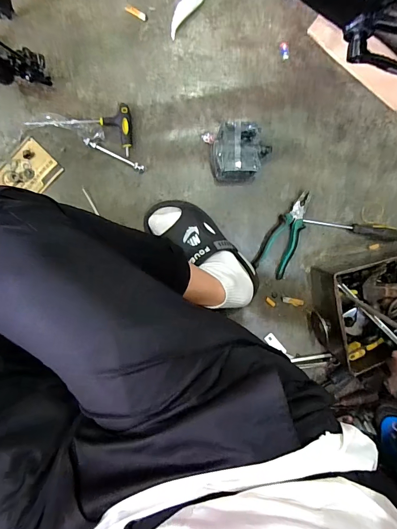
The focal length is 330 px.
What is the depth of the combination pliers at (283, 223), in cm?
71.7
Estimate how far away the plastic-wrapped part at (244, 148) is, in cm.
66.9
